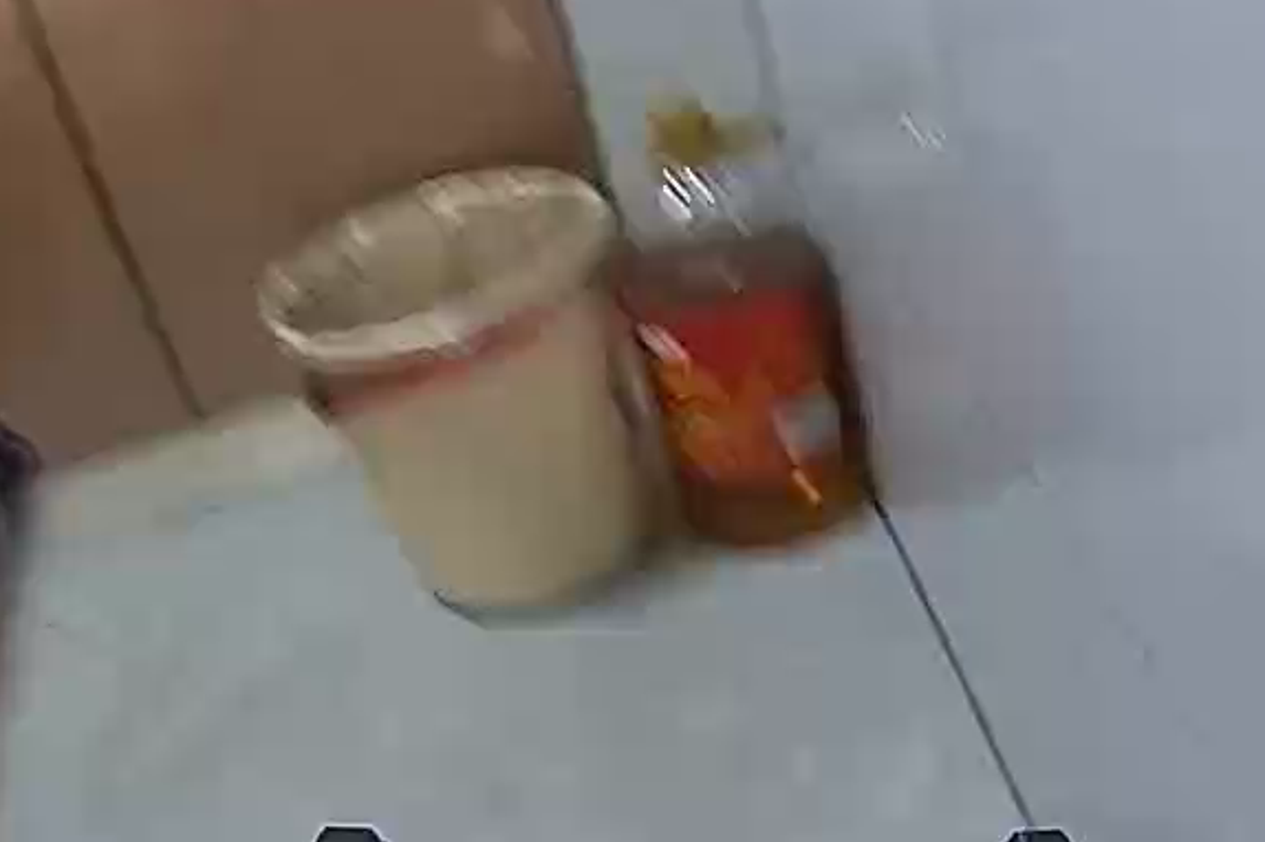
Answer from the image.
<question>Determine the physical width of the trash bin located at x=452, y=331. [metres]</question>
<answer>Just about 0.219 m.</answer>
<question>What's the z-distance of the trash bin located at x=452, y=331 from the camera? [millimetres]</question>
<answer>I'd say 910 mm.</answer>
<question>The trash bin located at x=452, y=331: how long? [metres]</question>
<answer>It measures roughly 0.367 m.</answer>
